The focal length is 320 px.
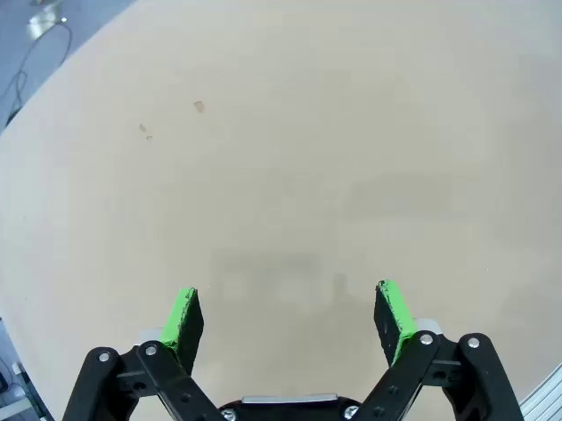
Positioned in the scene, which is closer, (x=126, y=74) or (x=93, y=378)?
(x=93, y=378)

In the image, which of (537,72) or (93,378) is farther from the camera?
(537,72)

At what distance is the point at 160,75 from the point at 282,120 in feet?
0.440

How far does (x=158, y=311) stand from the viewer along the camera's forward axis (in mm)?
257

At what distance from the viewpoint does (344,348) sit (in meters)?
0.233

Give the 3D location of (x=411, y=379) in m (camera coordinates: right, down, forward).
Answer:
(0.036, 0.047, 0.076)

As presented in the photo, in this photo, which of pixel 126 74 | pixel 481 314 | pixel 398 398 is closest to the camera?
pixel 398 398

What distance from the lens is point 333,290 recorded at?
23.9cm

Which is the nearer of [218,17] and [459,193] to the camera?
[459,193]

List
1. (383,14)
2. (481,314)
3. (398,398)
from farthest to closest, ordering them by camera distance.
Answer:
(383,14)
(481,314)
(398,398)

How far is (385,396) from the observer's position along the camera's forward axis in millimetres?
71

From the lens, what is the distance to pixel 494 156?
0.753ft

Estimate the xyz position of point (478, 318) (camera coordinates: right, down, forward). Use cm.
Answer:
(16.2, 8.8, 22.0)

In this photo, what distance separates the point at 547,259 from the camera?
214 mm

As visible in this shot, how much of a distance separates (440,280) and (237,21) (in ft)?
0.968

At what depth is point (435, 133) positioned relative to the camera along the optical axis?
23.9cm

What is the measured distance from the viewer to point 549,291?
21.0 cm

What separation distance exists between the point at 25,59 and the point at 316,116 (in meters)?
2.301

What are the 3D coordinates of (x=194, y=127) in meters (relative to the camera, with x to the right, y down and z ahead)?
(-0.075, -0.072, 0.269)

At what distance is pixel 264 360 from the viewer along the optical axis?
24.1 cm

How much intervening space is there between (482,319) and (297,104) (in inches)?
9.30

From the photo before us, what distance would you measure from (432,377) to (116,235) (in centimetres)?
27.4

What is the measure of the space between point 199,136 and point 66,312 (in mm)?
229
